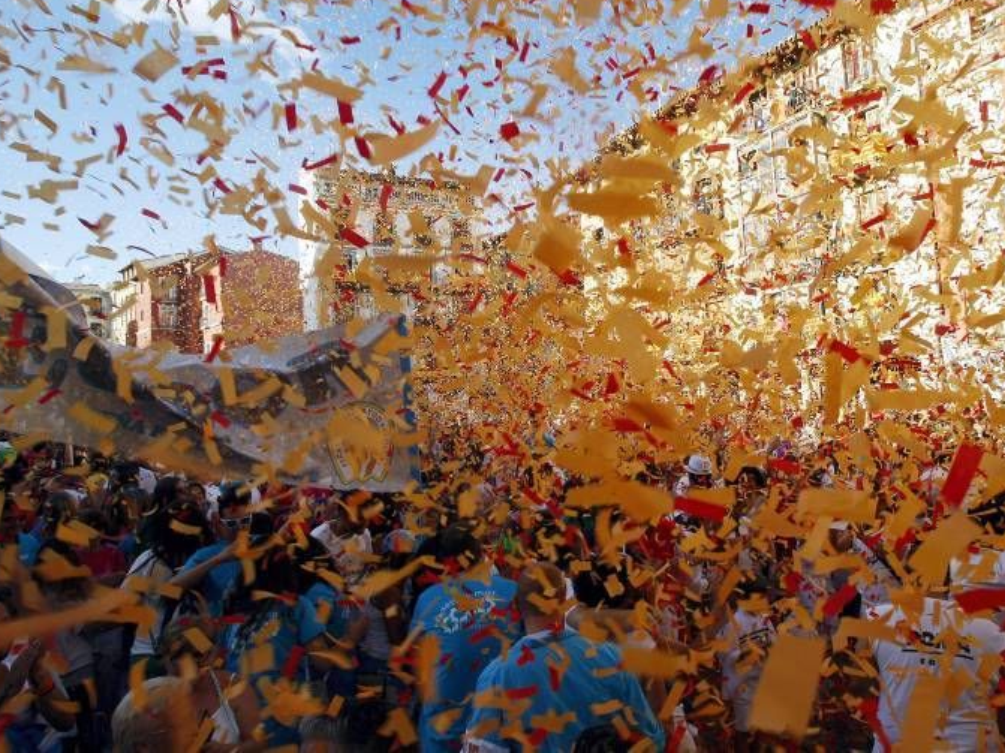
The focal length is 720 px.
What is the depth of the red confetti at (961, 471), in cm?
262.5
